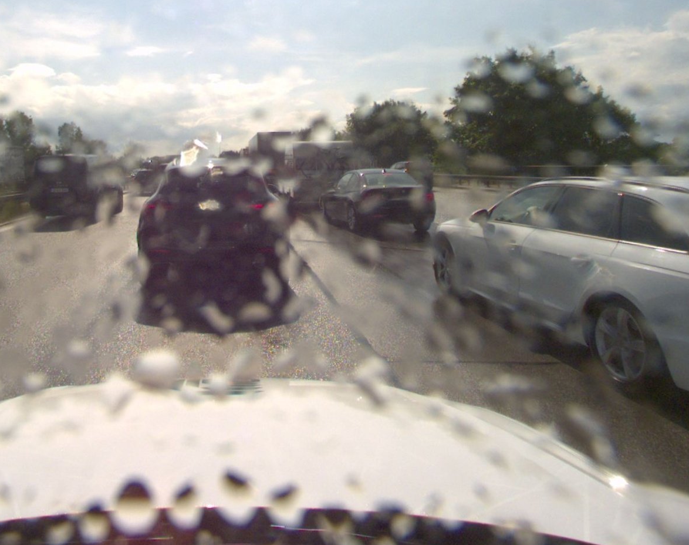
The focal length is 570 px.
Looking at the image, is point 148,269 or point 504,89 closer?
point 148,269

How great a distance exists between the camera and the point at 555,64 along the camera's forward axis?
37188 mm

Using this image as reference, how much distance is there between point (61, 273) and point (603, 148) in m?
37.2

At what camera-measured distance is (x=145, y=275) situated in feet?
21.1

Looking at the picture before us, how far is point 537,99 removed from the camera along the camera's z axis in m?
37.4

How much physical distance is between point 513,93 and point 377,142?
29.3 m

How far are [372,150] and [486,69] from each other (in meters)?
26.8

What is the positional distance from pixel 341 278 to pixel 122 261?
3613 millimetres

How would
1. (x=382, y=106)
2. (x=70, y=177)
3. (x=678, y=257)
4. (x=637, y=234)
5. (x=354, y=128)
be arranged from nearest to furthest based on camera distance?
(x=678, y=257)
(x=637, y=234)
(x=70, y=177)
(x=382, y=106)
(x=354, y=128)

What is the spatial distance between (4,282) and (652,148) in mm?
40327

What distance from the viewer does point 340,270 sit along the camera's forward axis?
8.53 meters

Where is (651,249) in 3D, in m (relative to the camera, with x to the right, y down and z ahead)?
(1.88, -0.20, 4.27)

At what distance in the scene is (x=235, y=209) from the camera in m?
6.32

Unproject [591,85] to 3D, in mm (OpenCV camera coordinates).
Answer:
(14825, -11670, 38550)

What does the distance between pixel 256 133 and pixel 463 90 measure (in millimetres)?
14679

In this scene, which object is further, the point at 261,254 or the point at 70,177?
the point at 70,177

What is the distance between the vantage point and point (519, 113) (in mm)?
37739

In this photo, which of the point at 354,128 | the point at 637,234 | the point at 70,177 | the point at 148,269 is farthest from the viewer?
the point at 354,128

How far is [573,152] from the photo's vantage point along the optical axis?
123ft

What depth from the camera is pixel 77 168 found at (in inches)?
557

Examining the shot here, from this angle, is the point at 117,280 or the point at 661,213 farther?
the point at 117,280

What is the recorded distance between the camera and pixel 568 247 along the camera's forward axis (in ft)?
16.1

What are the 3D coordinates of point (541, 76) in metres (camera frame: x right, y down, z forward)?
(11.63, -11.94, 37.03)
